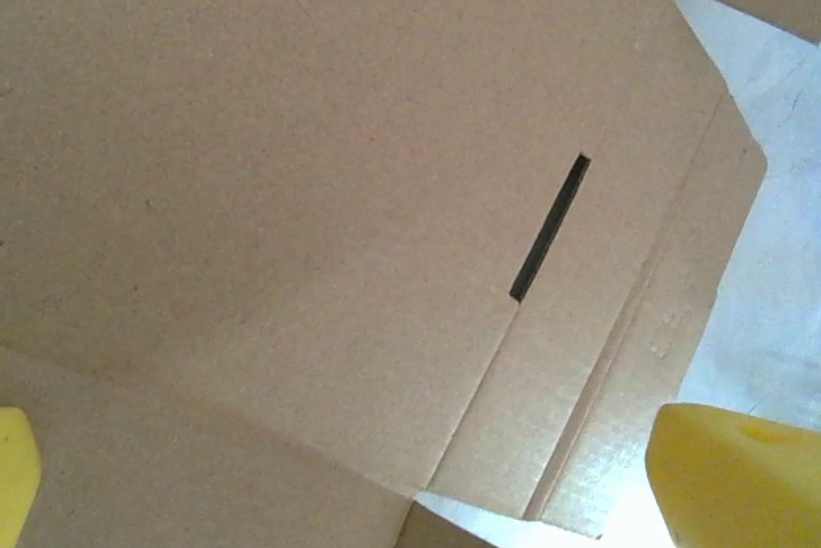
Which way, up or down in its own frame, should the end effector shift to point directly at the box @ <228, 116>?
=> up
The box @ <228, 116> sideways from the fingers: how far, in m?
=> left by 0.019 metres
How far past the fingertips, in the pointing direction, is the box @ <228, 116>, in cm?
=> approximately 3.7 centimetres
